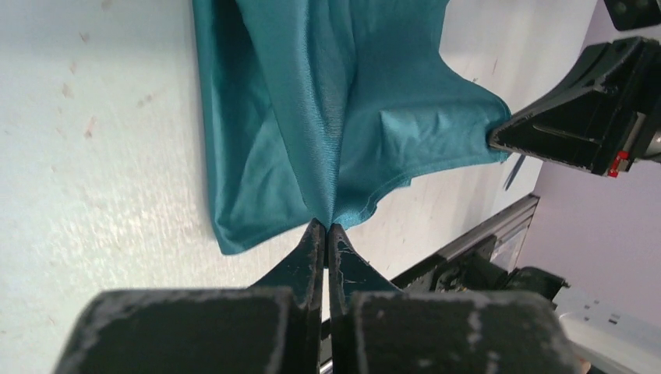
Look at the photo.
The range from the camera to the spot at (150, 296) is 0.034 meters.
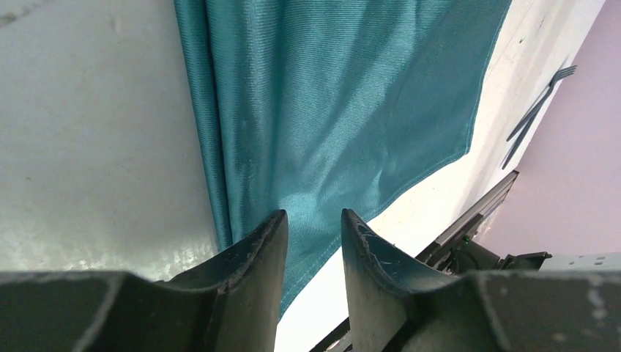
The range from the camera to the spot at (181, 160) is 0.102 meters.
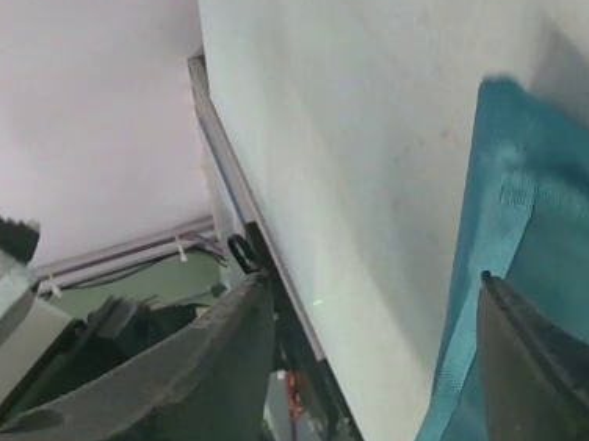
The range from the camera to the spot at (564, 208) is 0.140 meters.
